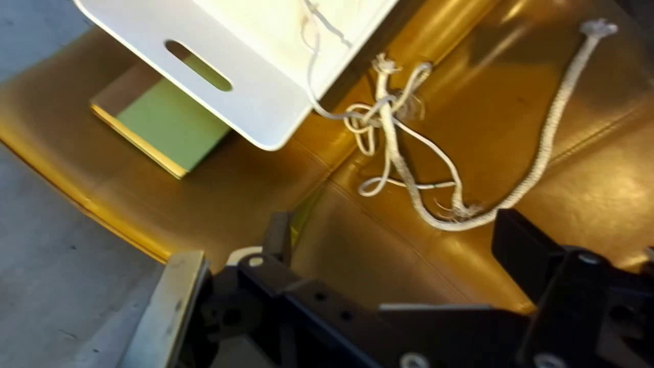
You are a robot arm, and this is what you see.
**Question:** what is distance of the thick bend seen at 452,224 to the camera
(in centimetres) A rough figure will do. Write numbers in words.
**Answer:** sixty centimetres

**Question:** How far off is the spot at pixel 636,174 from the thick bend seen at 452,224? (in centimetres) A rough figure will do. Write numbers in words.
**Answer:** twenty-four centimetres

**Question:** Please tell me the depth of the spot at pixel 113,51 as seen from the camera. (in centimetres) A rough figure will do. Write numbers in words.
**Answer:** fifty-one centimetres

**Question:** So how far is the spot at pixel 113,51 from the spot at pixel 497,137? (in centimetres) A rough figure will do. Write numbers in words.
**Answer:** fifty-four centimetres

